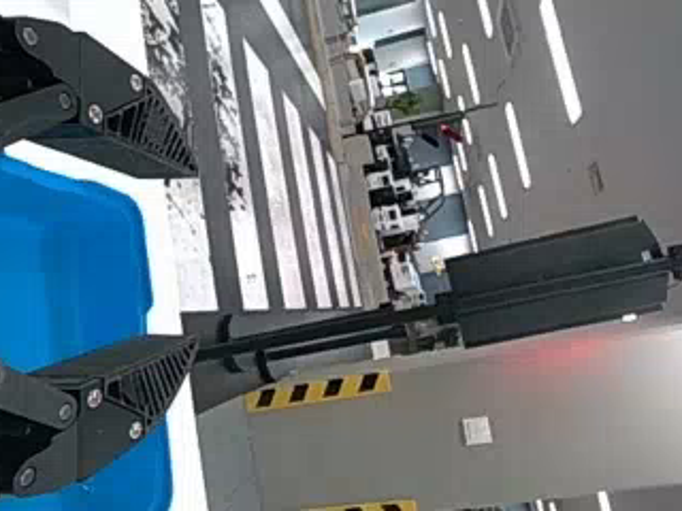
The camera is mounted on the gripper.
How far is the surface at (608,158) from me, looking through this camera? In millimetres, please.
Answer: 3858 millimetres
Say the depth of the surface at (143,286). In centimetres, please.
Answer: 49.7 centimetres
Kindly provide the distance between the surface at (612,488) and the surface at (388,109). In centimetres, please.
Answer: 717.8 centimetres
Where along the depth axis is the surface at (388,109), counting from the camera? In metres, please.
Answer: 8.246 metres
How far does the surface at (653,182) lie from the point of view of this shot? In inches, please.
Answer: 125.3 inches
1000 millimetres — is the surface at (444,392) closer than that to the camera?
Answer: no
